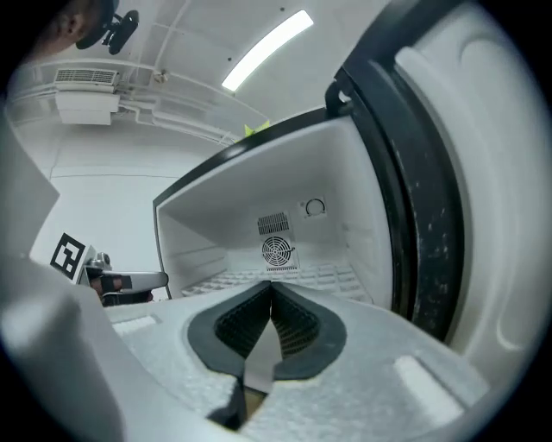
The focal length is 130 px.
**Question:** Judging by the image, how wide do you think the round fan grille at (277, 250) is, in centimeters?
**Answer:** 8.5 centimeters

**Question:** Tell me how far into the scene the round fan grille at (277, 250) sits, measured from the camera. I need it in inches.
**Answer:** 13.7 inches

